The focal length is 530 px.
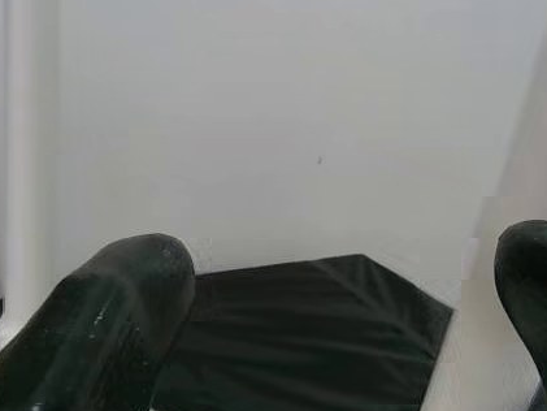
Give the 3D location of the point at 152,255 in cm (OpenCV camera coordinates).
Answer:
(-2.0, 0.8, 8.8)

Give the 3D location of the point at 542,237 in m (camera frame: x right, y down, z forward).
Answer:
(0.045, 0.005, 0.087)

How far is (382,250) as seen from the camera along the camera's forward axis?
0.83m

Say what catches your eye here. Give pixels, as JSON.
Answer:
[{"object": "upright white leg", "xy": [481, 393]}]

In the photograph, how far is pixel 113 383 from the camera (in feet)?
0.21

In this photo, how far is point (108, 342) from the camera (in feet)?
0.21

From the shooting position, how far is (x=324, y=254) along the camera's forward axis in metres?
0.80

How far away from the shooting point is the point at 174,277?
0.09 metres

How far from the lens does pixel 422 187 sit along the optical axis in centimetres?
81.5

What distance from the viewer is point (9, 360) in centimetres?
6.1

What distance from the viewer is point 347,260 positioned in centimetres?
82.7
